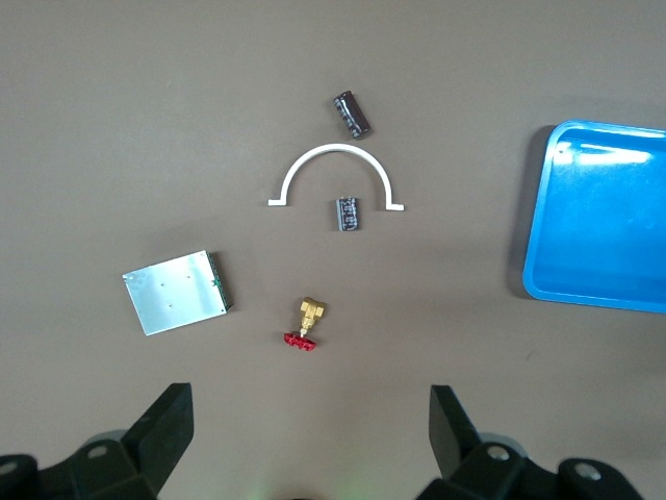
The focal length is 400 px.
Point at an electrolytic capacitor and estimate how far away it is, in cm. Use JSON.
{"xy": [346, 103], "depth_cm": 56.4}
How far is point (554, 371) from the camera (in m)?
0.658
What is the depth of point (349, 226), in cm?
59.2
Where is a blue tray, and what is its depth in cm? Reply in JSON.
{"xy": [597, 239], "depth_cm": 62.4}
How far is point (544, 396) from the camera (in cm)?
66.4
